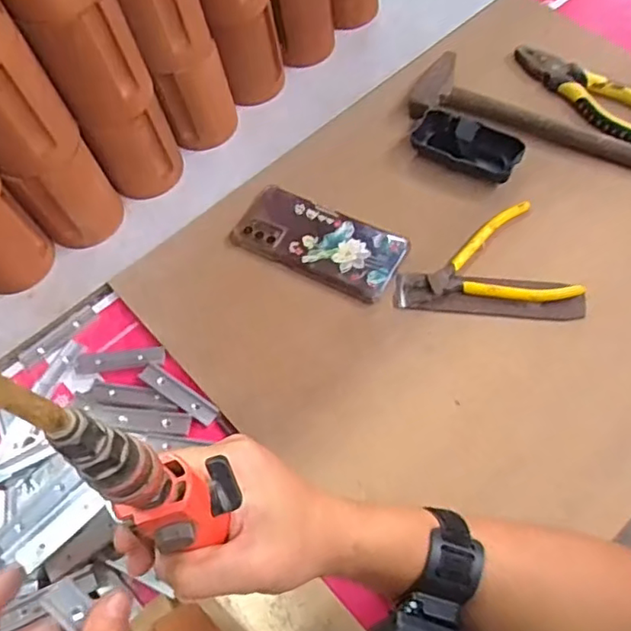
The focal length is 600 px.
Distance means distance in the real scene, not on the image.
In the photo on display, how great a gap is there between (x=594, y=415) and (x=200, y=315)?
362 millimetres

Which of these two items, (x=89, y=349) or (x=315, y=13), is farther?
(x=315, y=13)

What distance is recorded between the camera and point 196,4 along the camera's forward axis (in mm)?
561

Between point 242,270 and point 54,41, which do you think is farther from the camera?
point 242,270

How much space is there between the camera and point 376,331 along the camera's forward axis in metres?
0.538

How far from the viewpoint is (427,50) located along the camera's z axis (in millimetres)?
684

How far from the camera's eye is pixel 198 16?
56.7 cm

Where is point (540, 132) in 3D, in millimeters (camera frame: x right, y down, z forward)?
(222, -180, 593)

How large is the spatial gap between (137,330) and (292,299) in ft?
0.488

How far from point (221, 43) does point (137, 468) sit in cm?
48.8

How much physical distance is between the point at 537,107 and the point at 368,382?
1.152 feet

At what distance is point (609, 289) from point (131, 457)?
0.445 metres

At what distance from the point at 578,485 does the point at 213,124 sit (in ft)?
1.612

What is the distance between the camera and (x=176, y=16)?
1.794 ft

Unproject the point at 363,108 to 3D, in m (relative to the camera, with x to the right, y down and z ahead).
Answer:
(0.052, -0.219, 0.658)

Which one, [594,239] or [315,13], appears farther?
[315,13]

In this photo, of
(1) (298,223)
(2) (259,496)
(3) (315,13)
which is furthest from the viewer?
(3) (315,13)

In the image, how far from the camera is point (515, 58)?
0.658m

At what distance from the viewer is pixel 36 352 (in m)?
0.577

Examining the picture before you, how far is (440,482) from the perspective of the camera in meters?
0.468

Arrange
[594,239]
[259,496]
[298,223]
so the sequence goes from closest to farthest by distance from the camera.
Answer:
[259,496], [594,239], [298,223]

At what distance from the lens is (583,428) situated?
476mm

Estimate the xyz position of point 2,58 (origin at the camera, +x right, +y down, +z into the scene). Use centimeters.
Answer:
(-22.3, -18.2, 46.3)
